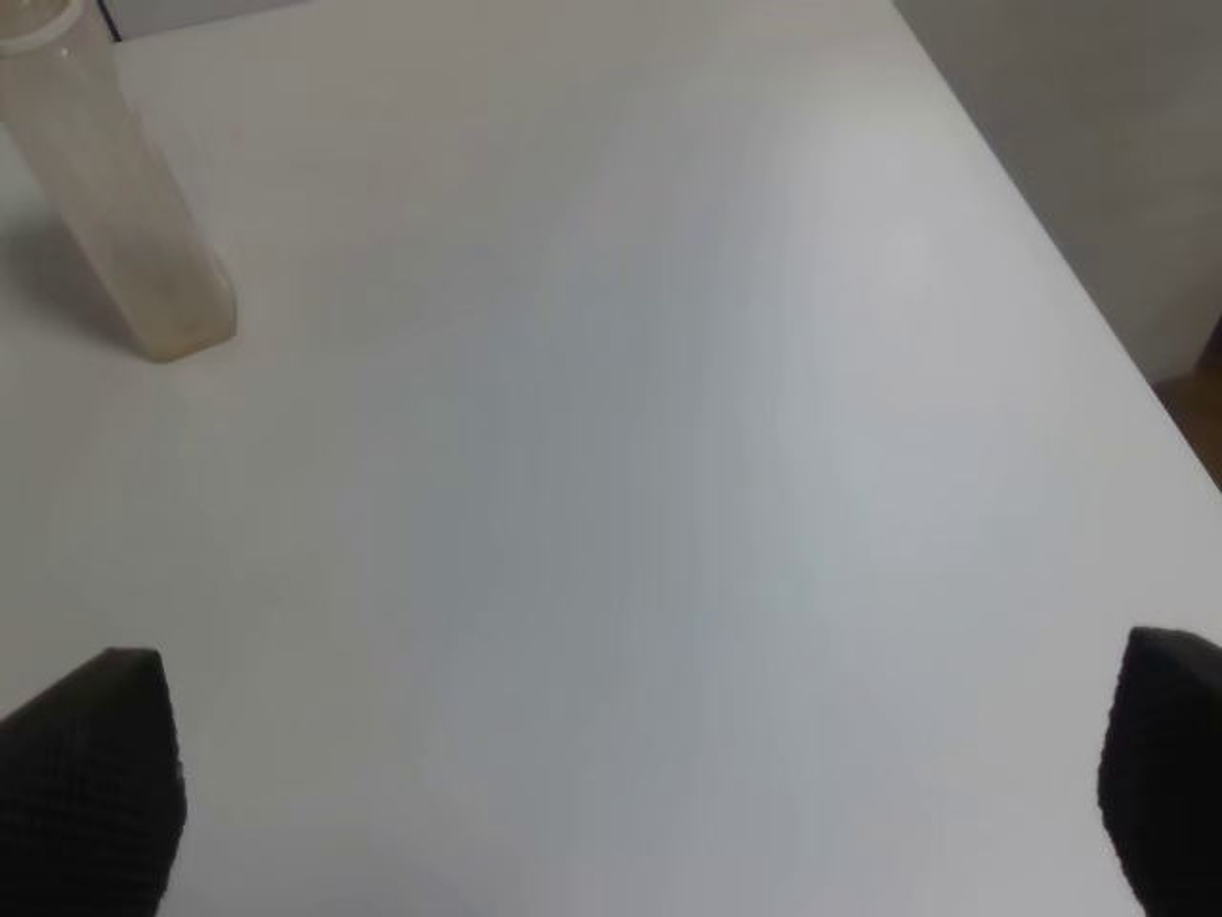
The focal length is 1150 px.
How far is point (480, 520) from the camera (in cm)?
41.7
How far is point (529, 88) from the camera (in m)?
0.582
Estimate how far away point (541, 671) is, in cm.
37.6
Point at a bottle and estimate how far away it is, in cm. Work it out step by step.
Location: (115, 213)
Edges: (50, 200), (157, 148)
Span in the image = √((157 - 50)² + (200 - 148)²) = 119 px
True span ≈ 4.3 cm
Depth = focal length · true span / span in the image = 1150 · 4.3 / 119 = 41.6 cm
